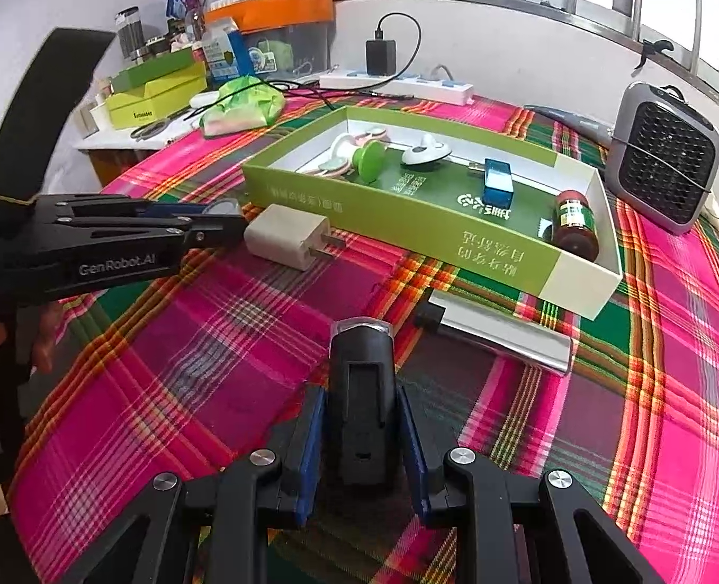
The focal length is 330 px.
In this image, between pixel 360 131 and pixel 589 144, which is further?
pixel 589 144

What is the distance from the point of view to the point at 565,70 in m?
0.427

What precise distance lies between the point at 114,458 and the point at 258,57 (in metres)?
0.767

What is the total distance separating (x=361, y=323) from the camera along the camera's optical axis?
0.126 metres

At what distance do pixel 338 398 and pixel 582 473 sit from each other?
0.108 metres

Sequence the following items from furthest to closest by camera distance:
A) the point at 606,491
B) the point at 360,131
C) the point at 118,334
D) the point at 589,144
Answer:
the point at 589,144 > the point at 360,131 > the point at 118,334 > the point at 606,491

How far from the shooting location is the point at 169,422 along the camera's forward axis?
0.393 ft

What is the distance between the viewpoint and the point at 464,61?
1.745 ft

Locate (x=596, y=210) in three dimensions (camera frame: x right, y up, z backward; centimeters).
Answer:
(17.1, 6.2, -18.6)

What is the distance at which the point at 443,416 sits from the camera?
12.1cm

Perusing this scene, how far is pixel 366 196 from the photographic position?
0.172m

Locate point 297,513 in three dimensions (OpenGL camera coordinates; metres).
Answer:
(-0.014, -0.050, -0.061)

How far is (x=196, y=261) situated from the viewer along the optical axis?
0.191m

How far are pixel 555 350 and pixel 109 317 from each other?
9.89 inches

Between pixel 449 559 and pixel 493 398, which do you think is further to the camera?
pixel 493 398

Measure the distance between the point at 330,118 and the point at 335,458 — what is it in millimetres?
276

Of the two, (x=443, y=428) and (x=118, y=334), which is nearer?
(x=443, y=428)

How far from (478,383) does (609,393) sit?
7.2 cm

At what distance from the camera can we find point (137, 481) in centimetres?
9.9

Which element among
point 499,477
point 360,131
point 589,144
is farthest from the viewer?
point 589,144

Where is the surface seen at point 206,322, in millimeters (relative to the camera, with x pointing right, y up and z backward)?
(-80, -15, -157)

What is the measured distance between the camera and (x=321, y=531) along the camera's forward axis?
9.2 centimetres

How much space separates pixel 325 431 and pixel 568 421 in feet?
0.342
